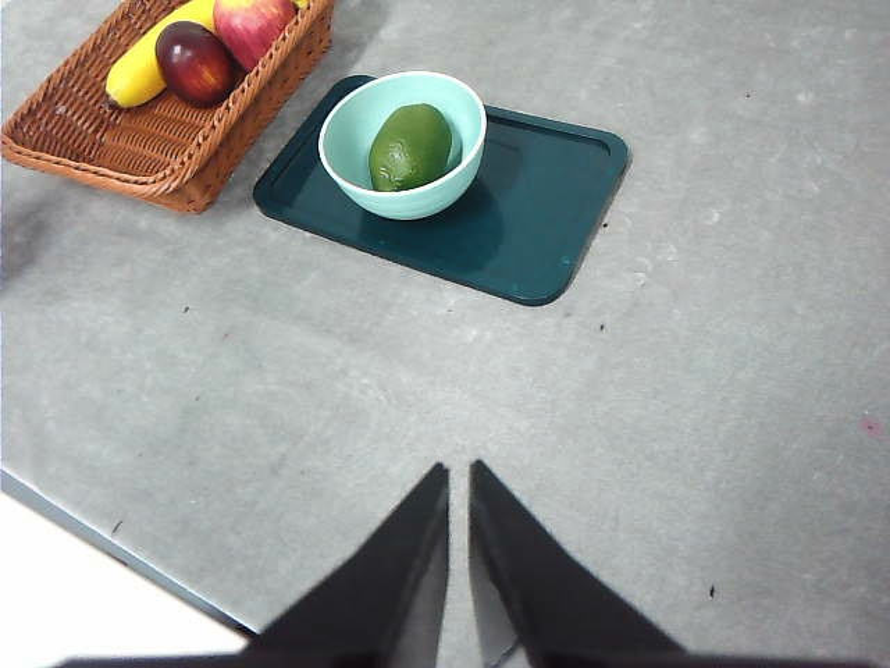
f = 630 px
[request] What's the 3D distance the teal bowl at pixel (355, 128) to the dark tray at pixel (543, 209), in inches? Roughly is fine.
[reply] 6 inches
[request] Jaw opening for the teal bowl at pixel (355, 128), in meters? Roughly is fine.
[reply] 0.12 meters
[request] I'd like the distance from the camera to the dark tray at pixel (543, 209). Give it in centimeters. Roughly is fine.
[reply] 46 centimeters
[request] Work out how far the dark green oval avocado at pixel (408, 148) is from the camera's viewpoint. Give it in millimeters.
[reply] 438 millimeters
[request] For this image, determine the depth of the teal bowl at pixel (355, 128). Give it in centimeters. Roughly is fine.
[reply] 46 centimeters
